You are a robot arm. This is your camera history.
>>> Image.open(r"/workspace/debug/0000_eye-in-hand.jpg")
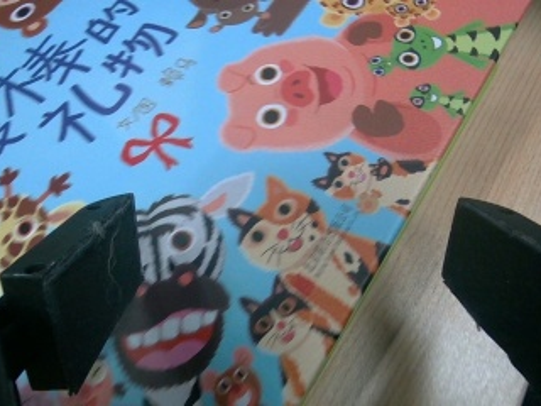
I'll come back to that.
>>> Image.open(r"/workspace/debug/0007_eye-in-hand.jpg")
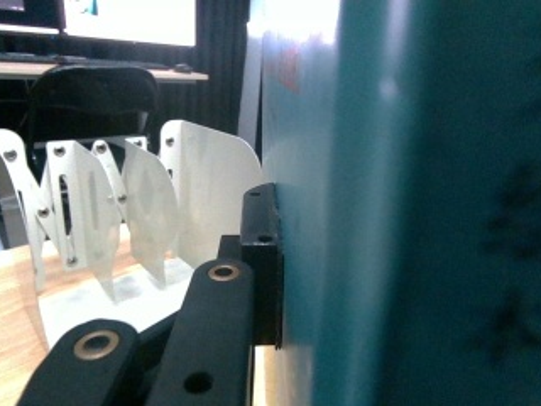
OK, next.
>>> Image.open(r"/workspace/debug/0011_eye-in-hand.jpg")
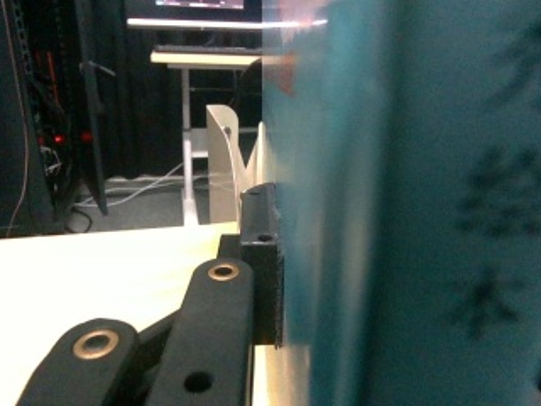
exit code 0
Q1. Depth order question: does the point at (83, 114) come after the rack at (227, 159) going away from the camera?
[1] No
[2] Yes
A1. [2]

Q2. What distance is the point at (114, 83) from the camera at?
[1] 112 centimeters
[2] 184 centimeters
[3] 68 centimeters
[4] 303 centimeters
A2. [2]

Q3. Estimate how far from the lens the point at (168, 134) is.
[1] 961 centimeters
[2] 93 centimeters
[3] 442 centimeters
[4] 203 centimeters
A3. [4]

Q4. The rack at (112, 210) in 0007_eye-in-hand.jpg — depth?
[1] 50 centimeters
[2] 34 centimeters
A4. [2]

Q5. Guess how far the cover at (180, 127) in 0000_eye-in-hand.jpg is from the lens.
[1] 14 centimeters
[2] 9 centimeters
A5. [1]

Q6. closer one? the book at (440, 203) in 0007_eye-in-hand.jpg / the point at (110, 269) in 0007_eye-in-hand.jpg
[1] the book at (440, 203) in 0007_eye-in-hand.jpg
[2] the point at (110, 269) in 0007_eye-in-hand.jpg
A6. [1]

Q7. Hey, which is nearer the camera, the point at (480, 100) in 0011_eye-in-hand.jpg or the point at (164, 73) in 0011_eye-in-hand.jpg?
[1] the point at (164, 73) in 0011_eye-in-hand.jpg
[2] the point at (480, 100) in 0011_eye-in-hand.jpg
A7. [2]

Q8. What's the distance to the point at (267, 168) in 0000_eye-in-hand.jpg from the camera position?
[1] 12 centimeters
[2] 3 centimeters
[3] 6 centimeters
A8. [1]

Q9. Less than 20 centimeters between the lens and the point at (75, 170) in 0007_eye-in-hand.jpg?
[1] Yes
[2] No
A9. [2]

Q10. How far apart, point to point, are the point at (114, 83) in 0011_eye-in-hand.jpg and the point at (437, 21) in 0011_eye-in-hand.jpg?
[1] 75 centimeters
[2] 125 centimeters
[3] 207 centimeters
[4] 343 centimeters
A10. [3]

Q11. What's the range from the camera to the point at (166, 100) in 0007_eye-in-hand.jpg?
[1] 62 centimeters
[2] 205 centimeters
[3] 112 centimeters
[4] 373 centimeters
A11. [2]

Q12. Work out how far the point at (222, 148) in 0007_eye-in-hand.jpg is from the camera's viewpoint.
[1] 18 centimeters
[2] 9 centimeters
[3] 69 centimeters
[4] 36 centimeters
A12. [4]

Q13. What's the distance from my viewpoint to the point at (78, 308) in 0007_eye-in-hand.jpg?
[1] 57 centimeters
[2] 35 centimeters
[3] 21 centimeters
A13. [2]

